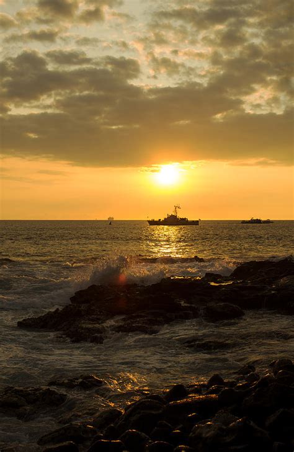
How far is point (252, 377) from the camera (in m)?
8.227
